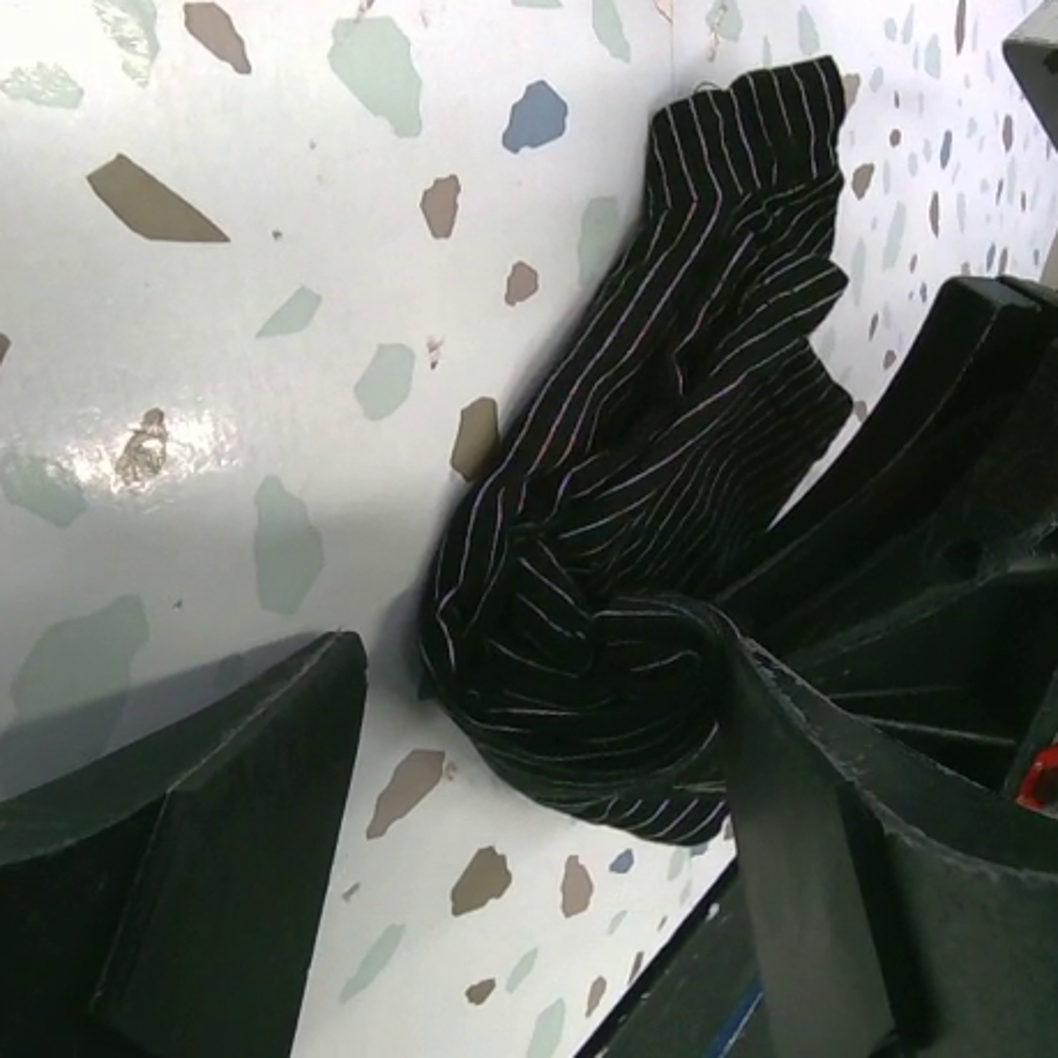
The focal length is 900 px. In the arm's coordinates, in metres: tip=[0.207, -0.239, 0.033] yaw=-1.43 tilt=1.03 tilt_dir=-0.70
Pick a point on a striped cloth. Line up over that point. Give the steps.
Striped cloth: at (688, 411)
Where the gripper would land: (442, 629)
Gap right in the image ≈ 0.059 m
Gap up in the image ≈ 0.035 m
Image right, in the arm's axes = (cos(yaw), sin(yaw)) = (cos(-1.43), sin(-1.43)) = (0.140, -0.990)
Image up, in the arm's axes = (-sin(yaw), cos(yaw)) = (0.990, 0.140)
Move = gap right × image right + gap up × image up = 0.059 × (0.140, -0.990) + 0.035 × (0.990, 0.140) = (0.043, -0.054) m
New position = tip + move = (0.207, -0.239) + (0.043, -0.054) = (0.250, -0.293) m
Distance to move = √(0.043² + (-0.054)²) = 0.069 m
Already lined up (within 0.02 m)? 0.069 ≥ 0.02, so no
